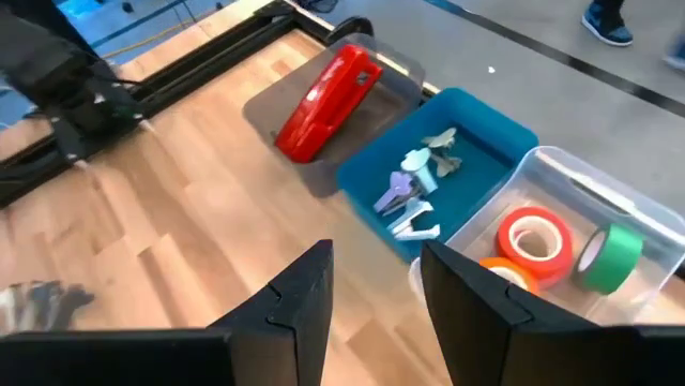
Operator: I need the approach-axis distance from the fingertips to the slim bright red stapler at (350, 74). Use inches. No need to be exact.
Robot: 14 in
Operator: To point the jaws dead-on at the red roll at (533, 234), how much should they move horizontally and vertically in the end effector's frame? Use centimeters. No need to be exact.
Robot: 16 cm to the right and 9 cm down
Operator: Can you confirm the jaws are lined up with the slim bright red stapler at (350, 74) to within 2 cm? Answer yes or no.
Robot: No
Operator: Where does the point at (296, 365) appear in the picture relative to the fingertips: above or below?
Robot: Below
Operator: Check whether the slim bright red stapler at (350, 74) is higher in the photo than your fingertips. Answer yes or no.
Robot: Yes
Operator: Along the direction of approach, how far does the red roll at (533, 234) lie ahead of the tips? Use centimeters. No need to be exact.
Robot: 19 cm
